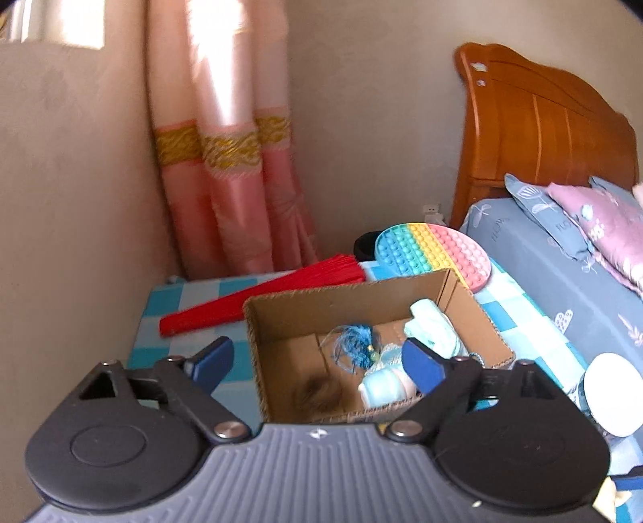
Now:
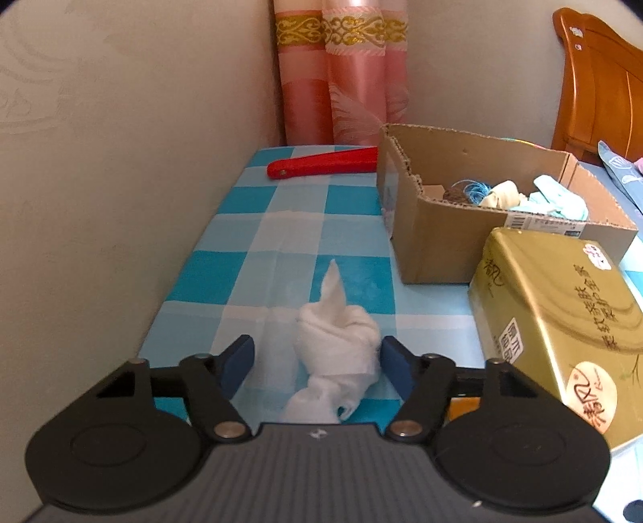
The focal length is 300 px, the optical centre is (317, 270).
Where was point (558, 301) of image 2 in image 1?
hidden
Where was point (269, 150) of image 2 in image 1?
[161, 291]
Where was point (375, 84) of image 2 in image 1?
[254, 203]
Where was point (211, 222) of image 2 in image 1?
hidden
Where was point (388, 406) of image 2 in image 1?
out of view
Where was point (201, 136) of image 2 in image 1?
[93, 325]
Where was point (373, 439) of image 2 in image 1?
on the gripper
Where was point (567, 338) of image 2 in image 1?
out of view
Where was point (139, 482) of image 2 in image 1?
on the gripper
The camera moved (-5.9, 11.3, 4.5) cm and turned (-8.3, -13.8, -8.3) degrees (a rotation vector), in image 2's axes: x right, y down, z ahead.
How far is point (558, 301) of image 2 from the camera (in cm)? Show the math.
In image 1: hidden, so can't triangulate
Estimated depth: about 10.2 cm
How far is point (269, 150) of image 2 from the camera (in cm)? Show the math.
In image 1: (161, 291)
Lens distortion: too large to triangulate
Estimated depth: about 39.9 cm
